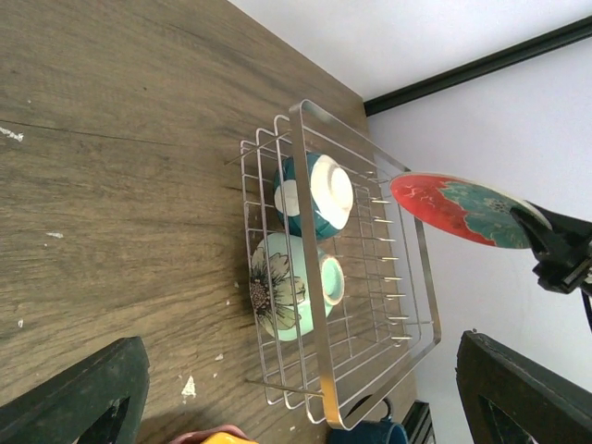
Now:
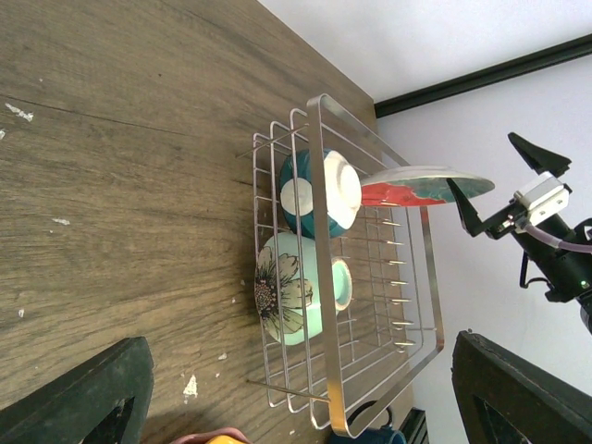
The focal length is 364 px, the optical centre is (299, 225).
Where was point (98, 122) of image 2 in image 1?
[86, 138]
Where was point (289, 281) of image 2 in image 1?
[282, 279]
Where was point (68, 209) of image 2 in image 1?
[61, 223]
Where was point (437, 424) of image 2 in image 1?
[441, 416]
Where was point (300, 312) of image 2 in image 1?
[293, 308]
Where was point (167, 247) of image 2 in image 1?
[160, 254]
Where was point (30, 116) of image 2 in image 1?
[21, 136]
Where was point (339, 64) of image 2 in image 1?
[325, 65]
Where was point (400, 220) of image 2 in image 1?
[393, 217]
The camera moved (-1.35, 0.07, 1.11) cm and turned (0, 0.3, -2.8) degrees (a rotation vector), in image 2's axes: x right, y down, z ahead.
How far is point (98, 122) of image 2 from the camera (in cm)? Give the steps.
Match in image 1: (86, 138)
Lens distortion: small
Corrected for the turn = (86, 138) rotated by (0, -0.3, 2.8) degrees = (88, 127)
Shift in x = 88 - 98 = -10 px
Pixels from centre = 88 - 299 = -211 px
Depth = (focal length * move right - pixels from centre * move ahead) / shift = (364 * (-1.35) - (-211) * 1.11) / (-10) = (-491.4 - (-234.21)) / (-10) = -257.19 / (-10) = 25.7 cm
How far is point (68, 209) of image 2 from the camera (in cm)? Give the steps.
Match in image 1: (61, 223)
Lens distortion: small
Corrected for the turn = (61, 223) rotated by (0, -0.3, 2.8) degrees = (59, 211)
Shift in x = 59 - 68 = -9 px, too small to triangulate
Depth ~ 23.9 cm
